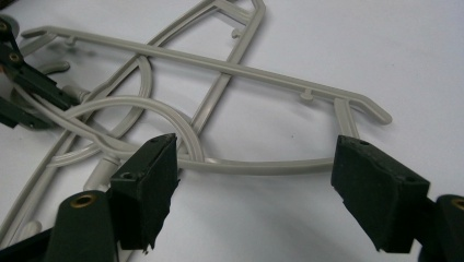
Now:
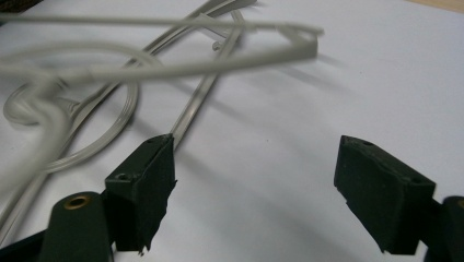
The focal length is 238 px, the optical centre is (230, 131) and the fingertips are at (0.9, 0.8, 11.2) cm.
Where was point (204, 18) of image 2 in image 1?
[221, 2]
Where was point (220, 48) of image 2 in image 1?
[240, 36]
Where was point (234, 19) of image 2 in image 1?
[255, 5]
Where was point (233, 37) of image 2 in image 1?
[254, 24]
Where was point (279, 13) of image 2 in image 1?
out of view
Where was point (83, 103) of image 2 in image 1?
[94, 92]
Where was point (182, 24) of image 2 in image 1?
[195, 10]
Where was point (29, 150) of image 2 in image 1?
[36, 141]
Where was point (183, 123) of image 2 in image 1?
[202, 116]
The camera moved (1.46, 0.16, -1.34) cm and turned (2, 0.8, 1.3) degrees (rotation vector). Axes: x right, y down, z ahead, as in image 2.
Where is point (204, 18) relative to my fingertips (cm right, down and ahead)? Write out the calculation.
Same point in image 1: (221, 2)
Lens distortion: small, but the parallax is too slight for a reliable depth
Estimated depth ≈ 27.0 cm
Right of the camera ≈ -3.1 cm
Down from the camera ≈ -13.0 cm
From the fingertips = (right, down, depth) - fingertips = (-3.1, -13.0, 27.0) - (0.9, 0.8, 11.2) = (-4.0, -13.8, 15.8) cm
Would the fingertips close on that exact spot? no
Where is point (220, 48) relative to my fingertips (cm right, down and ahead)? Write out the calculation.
Same point in image 1: (240, 36)
Lens distortion: small
With the camera's turn undone = (240, 36) rotated by (-2, -0.8, -1.3) degrees = (235, 45)
Disparity in x = 235 - 220 = 15 px
Pixels from centre = 235 - 230 = 5 px
Depth = (focal length · move right - pixels from centre · move ahead) / disparity = (238 · 1.46 - 5 · (-1.34)) / 15 = (347.48 - (-6.7)) / 15 = 354.18 / 15 = 23.6 cm
Right of the camera = (x - centre x) · depth / focal length = (220 - 230) · 23.6 / 238 = -1.0 cm
Down from the camera = (y - centre y) · depth / focal length = (48 - 131) · 23.6 / 238 = -8.2 cm
From the fingertips = (right, down, depth) - fingertips = (-1.0, -8.2, 23.6) - (0.9, 0.8, 11.2) = (-1.9, -9.0, 12.4) cm
Would the fingertips close on that exact spot? no
